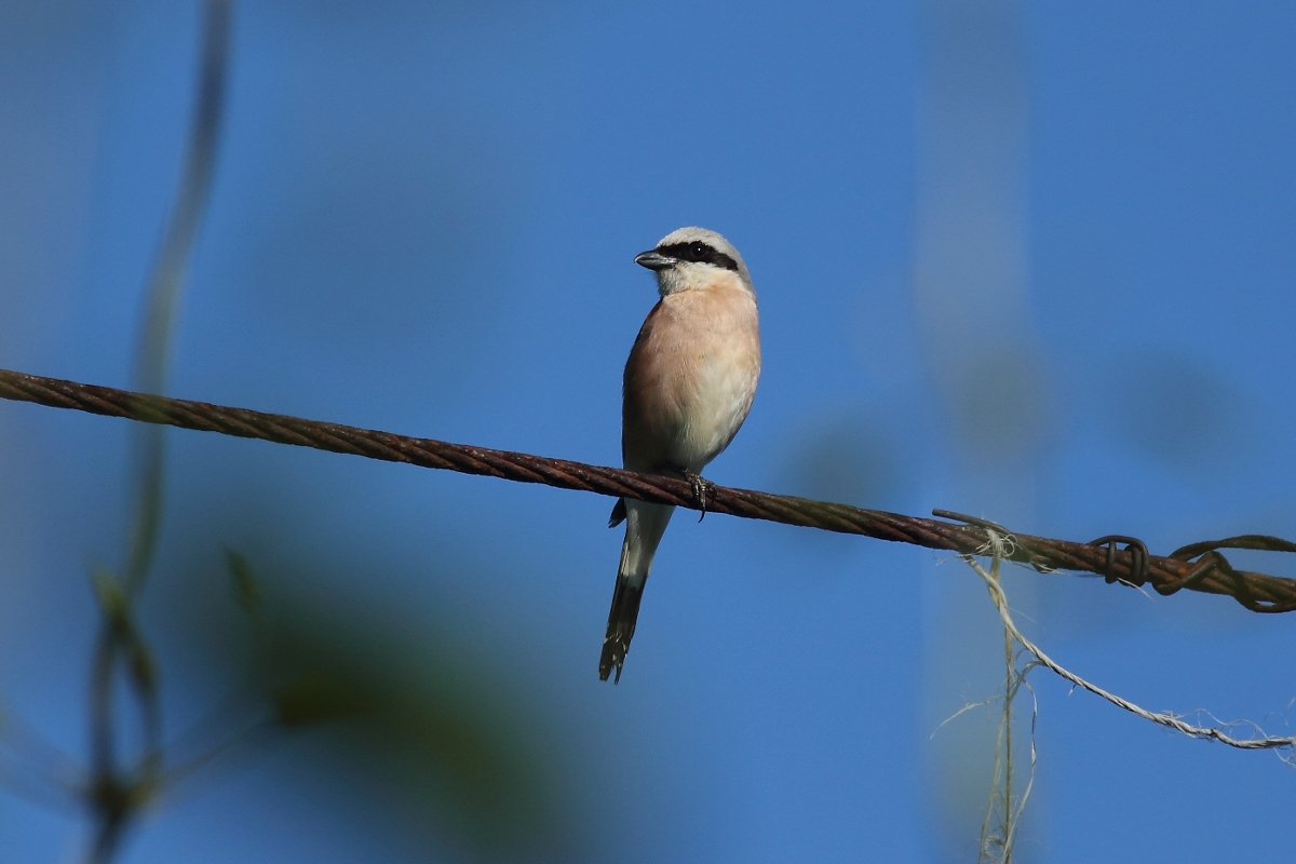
[request] Identify the one closer to the camera: the perched bird at column 680, row 395 or point column 329, row 687.
[reply] point column 329, row 687
[request] Could you estimate how far point column 701, row 282 is from the camera in metres? Number only.
[reply] 0.736
[request] For this image, is point column 704, row 299 less than 0.4m away from the camera? Answer yes or no.
[reply] No.
[request] Point column 700, row 416 is how far from the camera in metres? Number only.
[reply] 0.700
